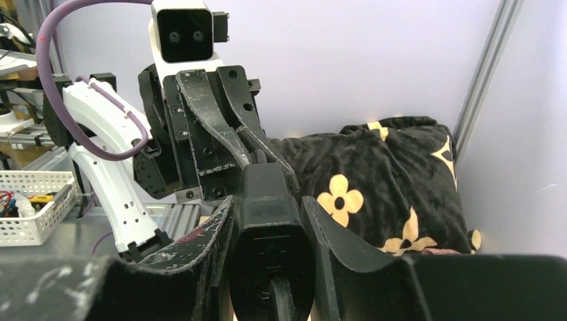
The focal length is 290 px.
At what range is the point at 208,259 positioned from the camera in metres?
0.074

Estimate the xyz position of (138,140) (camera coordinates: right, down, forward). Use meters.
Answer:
(-0.179, -0.027, 0.355)

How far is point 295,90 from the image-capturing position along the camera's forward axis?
28.47 inches

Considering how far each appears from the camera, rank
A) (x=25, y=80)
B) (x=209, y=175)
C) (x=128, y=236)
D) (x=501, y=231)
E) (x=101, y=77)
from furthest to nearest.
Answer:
(x=501, y=231)
(x=25, y=80)
(x=128, y=236)
(x=101, y=77)
(x=209, y=175)

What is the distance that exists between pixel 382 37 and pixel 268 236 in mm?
710

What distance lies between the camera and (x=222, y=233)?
97 millimetres

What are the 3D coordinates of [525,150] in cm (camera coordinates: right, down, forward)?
(53.5, -2.8, 63.1)

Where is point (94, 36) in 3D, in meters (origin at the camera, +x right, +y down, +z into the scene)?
(-0.427, -0.285, 0.645)

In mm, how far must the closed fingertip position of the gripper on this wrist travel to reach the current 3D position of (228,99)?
93

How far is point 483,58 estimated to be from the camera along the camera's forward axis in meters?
0.726

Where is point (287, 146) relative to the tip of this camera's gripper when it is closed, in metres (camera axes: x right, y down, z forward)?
(0.013, -0.057, 0.517)

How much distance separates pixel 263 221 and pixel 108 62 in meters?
0.747

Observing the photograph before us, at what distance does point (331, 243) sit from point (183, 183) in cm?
15.7

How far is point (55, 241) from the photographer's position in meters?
0.661

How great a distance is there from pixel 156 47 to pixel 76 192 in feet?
2.373

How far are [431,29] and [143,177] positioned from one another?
2.326 ft

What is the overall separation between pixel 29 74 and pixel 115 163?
1.108ft

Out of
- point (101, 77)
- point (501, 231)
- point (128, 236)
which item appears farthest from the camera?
point (501, 231)

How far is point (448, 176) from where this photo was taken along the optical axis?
66.6cm

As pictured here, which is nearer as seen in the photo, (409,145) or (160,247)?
(160,247)

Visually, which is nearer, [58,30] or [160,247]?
[160,247]

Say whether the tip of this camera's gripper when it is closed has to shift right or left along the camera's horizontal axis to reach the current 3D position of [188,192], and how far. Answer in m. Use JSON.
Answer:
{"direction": "left", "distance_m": 0.068}

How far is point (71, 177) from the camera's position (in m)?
0.768

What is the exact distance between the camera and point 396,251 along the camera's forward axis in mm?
656

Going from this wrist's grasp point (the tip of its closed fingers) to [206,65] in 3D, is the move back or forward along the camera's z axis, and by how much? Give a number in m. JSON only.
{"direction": "forward", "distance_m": 0.080}

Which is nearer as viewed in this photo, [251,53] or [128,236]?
[128,236]

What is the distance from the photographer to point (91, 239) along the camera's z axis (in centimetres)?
67.9
